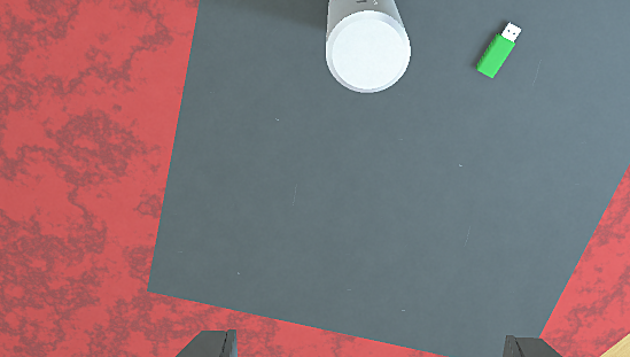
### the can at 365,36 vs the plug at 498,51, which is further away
Looks like the plug.

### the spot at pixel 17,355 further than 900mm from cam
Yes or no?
no

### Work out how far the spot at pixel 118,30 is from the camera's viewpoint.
Its depth is about 520mm.

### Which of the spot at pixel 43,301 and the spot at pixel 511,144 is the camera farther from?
The farther one is the spot at pixel 43,301.

